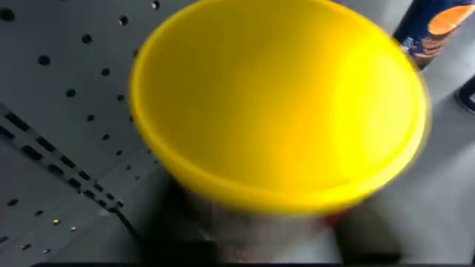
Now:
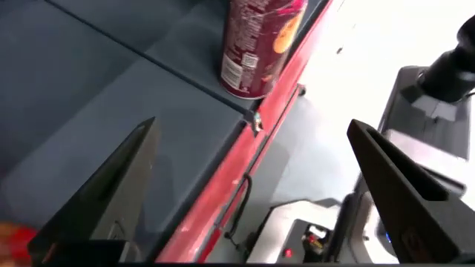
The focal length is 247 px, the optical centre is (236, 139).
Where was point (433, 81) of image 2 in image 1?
out of view
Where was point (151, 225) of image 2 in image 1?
out of view
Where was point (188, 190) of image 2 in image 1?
out of view
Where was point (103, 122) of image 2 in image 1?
out of view
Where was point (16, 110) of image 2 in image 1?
out of view
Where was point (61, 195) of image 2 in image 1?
out of view
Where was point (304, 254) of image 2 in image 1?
out of view
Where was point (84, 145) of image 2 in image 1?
out of view
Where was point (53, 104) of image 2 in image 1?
out of view
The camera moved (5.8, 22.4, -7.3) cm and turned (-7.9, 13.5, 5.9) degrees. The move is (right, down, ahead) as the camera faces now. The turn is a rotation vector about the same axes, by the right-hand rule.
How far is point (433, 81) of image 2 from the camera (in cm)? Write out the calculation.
Same point in image 1: out of view, so can't triangulate
Depth ≈ 47.4 cm
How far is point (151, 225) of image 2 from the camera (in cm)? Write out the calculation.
Same point in image 1: out of view, so can't triangulate
Depth ≈ 19.8 cm
